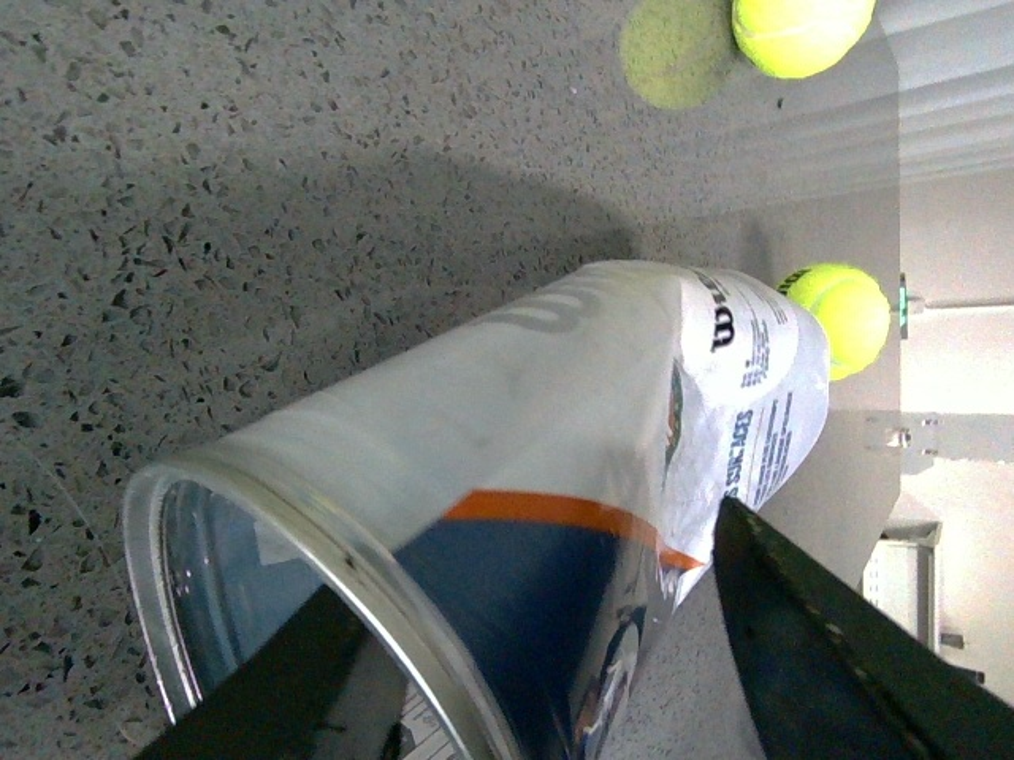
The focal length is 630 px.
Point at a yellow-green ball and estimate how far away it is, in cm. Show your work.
Pixel: (840, 293)
Opposite edges: (815, 264), (872, 362)
Size in the image = √((872 − 815)² + (362 − 264)²) = 113 px
True size ≈ 6.3 cm
Distance = focal length × true size / size in the image = 630 × 6.3 / 113 = 35.1 cm
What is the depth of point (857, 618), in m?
0.07
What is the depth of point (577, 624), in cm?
8.1
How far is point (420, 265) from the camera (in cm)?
15.0
